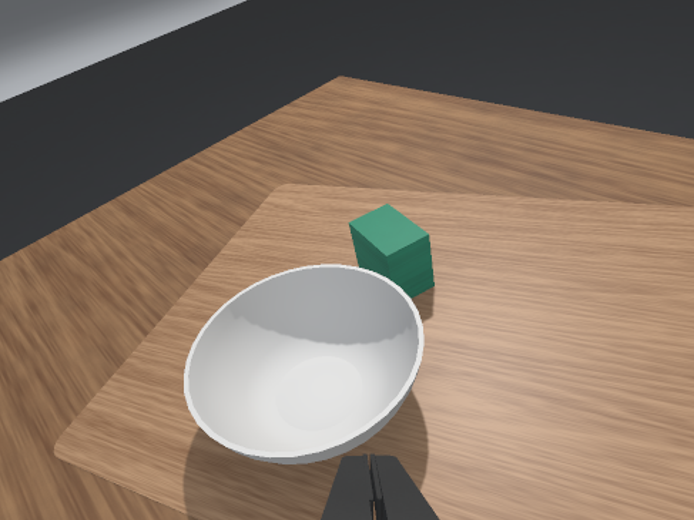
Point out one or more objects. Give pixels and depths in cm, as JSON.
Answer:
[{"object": "block", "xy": [394, 248], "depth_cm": 35.9}, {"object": "bowl", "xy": [305, 364], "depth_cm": 35.4}]

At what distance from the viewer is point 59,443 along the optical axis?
0.345 m

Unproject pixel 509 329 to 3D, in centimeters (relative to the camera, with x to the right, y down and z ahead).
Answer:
(11.2, 4.8, 34.9)

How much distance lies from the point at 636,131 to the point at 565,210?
0.493 feet

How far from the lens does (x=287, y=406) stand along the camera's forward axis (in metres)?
0.328

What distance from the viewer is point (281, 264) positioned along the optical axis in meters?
0.454

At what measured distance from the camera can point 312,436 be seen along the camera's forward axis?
0.307m

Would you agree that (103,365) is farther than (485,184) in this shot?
No

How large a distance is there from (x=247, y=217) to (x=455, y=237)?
8.65 inches

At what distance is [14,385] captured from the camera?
399 mm

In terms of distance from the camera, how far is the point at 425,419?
1.008 ft

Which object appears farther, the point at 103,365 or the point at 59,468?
the point at 103,365

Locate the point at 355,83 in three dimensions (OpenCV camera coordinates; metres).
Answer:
(0.013, -0.264, 0.761)

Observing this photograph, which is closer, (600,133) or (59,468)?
(59,468)

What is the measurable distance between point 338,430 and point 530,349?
5.37 inches

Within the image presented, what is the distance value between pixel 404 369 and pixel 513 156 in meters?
0.305

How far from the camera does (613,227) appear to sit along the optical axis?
1.341ft

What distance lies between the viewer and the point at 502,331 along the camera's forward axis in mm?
349
